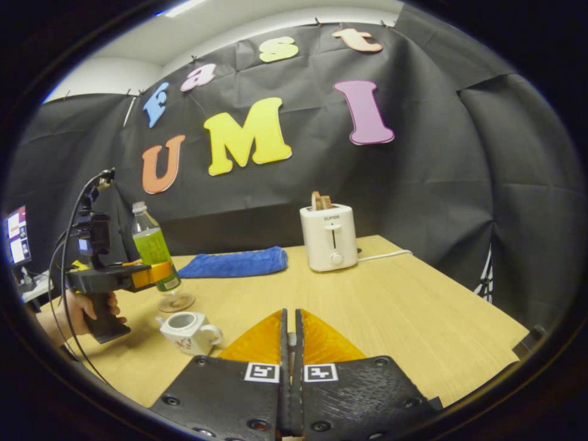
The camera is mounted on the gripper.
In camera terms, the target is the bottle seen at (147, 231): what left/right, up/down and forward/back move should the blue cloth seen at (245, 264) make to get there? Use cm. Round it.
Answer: 11 left, 12 up, 28 back
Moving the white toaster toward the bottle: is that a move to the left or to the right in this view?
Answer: left
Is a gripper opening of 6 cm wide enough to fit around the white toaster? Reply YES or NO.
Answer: NO
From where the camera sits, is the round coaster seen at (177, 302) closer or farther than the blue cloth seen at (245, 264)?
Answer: closer
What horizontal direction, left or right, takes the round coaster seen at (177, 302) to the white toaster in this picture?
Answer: right
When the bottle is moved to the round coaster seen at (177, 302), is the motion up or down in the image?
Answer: down
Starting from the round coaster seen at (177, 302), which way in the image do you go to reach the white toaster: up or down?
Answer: up
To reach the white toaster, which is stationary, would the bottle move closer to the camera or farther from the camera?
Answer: farther
